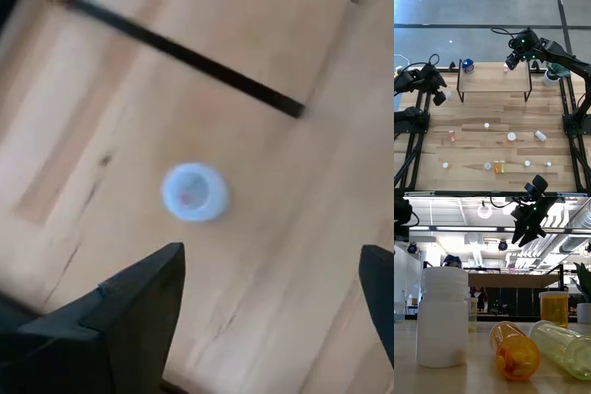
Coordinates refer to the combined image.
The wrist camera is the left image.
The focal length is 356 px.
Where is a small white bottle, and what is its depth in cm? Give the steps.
Position in the image: (193, 190)
Edges: (162, 192), (228, 192)
Size in pixels = 228 - 162 = 66 px
Physical size ~ 4.7 cm
Depth = focal length * physical size / size in pixels = 356 * 4.7 / 66 = 25.4 cm
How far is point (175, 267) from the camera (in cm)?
9.2
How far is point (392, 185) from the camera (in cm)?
25.4
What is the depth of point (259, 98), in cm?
25.7
